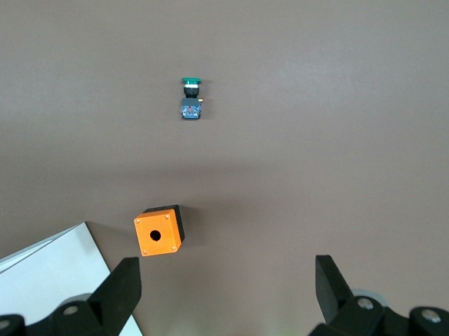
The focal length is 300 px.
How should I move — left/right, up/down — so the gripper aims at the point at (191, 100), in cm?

9 left; 11 up

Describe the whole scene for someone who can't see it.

A plain grey-beige surface holds an orange and black block with a dark round spot on one face, and a small teal and blue item that looks like a toy figure. A flat white object with straight edges comes in at the lower left. Two black gripper fingers reach in from the bottom corners.

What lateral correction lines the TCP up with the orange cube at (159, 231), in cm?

15 left

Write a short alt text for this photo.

A robot gripper's view of a few scattered objects on a plain grey-beige surface.

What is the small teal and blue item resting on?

It is resting directly on the plain grey-beige surface.

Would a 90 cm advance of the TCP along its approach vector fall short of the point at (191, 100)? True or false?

False

